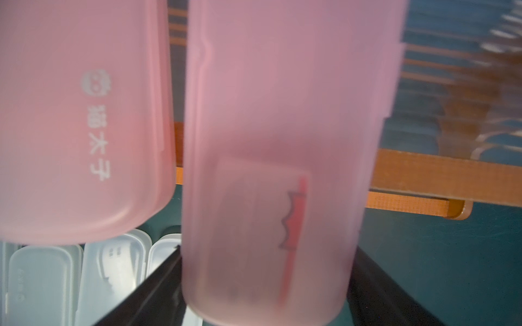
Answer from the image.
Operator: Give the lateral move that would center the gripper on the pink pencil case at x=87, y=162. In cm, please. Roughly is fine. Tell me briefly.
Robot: Best guess: 7 centimeters to the left.
